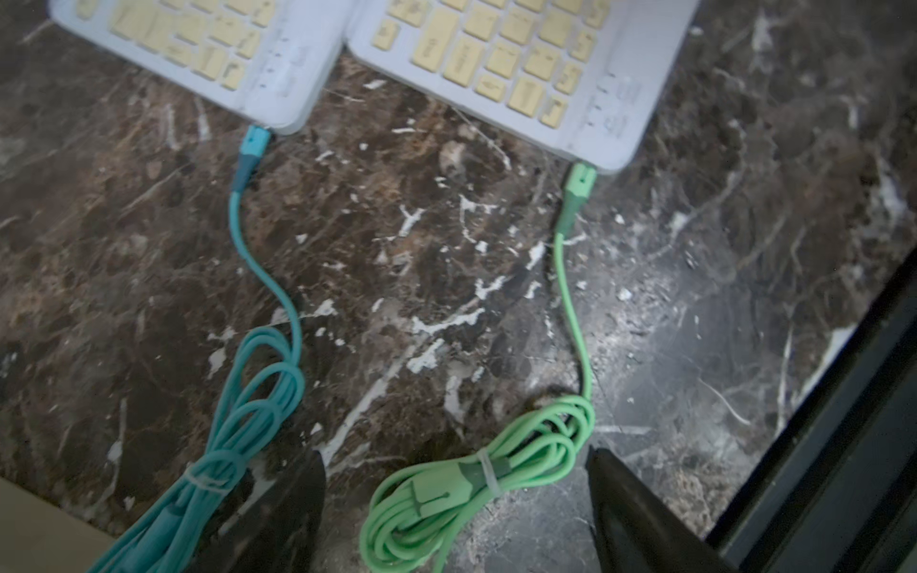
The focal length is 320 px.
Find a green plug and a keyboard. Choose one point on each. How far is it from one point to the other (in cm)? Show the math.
Green plug: at (581, 180), depth: about 14.6 cm
Keyboard: at (555, 68), depth: about 15.1 cm
Offset in the image plane: about 5.2 cm
Depth offset = 15.1 - 14.6 = 0.5 cm
Distance = sqrt(offset in the image plane^2 + depth offset^2) = sqrt(5.2^2 + 0.5^2) = 5.2 cm
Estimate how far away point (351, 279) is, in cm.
15.4
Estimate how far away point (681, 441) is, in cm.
14.2
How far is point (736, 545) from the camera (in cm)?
13.7
